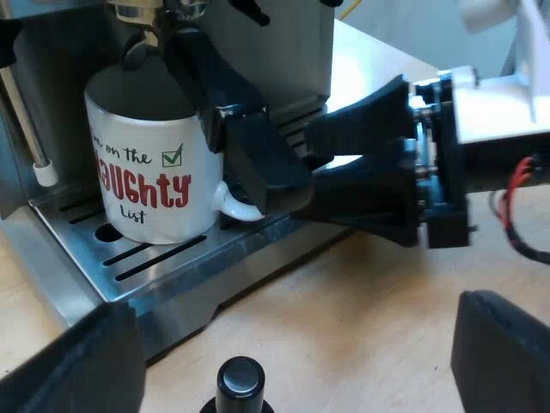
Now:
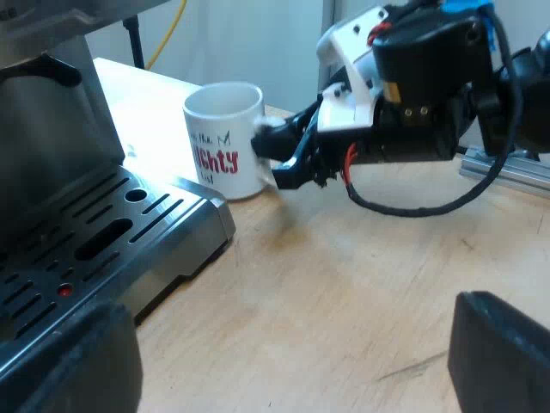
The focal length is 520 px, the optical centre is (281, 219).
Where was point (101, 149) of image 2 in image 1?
[314, 82]
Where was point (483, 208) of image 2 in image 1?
out of view
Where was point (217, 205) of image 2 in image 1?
hidden
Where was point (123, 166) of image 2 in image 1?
[326, 103]
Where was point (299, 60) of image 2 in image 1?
[485, 52]
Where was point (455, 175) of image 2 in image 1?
out of view
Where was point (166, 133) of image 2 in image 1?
[359, 87]
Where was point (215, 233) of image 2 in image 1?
hidden
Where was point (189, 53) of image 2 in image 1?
[371, 23]
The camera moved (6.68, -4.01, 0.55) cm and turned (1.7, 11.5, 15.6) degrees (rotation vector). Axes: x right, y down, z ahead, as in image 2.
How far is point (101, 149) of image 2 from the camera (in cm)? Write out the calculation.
Same point in image 1: (314, 82)
Lens distortion: small
Without the rotation = (314, 82) rotated by (-1.7, -11.5, -15.6) degrees = (174, 107)
Parallax in x = 174 − 101 = 73 px
Pixels from centre = 174 − 281 = -107 px
Depth = (focal length × move right − pixels from centre × move ahead) ÷ parallax = (520 × 6.68 − (-107) × 0.55) ÷ 73 = (3473.6 − (-58.85)) ÷ 73 = 3532.45 ÷ 73 = 48.4 cm
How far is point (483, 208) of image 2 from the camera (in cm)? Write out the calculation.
Same point in image 1: out of view, so can't triangulate
Depth by eye ≈ 54.5 cm
